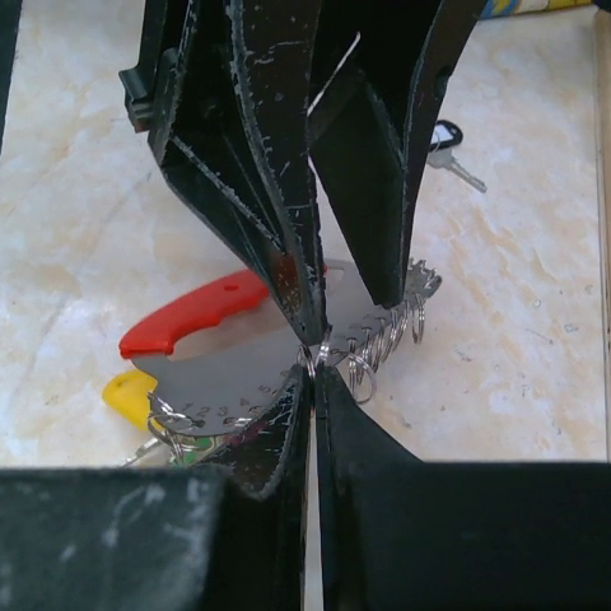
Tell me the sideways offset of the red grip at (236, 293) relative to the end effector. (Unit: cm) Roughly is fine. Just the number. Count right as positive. -4
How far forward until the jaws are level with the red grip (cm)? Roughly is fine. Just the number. 6
